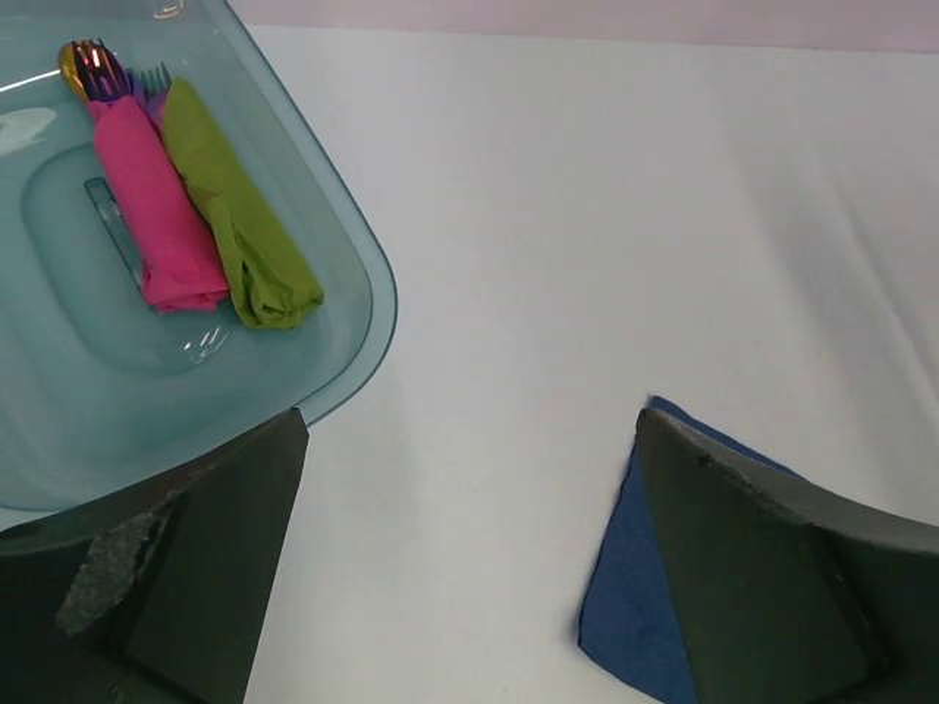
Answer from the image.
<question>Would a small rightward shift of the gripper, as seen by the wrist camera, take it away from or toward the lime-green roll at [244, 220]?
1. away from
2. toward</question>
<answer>1. away from</answer>
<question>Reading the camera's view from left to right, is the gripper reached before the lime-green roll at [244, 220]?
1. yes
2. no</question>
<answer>2. no</answer>
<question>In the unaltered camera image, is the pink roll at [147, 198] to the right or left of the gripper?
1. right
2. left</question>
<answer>2. left</answer>
